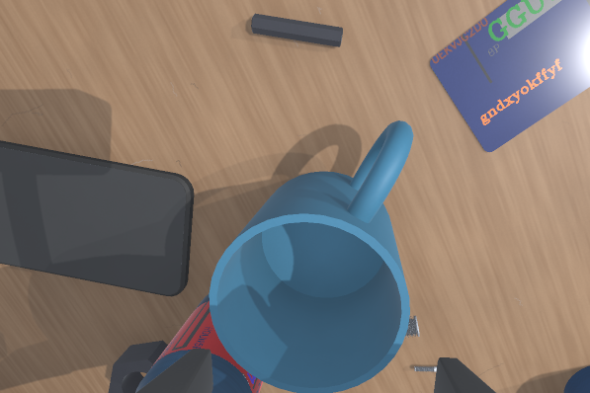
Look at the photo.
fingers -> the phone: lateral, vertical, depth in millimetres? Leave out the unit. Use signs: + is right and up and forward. (-127, 29, 92)
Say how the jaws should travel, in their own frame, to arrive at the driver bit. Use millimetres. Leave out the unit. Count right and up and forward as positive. (-14, 122, 85)
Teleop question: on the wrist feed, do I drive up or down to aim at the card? up
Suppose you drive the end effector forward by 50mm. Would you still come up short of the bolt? Yes.
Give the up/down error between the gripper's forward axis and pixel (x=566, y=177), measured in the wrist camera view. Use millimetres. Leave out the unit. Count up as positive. 55
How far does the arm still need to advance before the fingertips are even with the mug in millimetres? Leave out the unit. 90
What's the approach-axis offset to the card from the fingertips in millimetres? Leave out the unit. 85
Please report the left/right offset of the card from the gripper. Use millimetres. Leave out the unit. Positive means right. 94
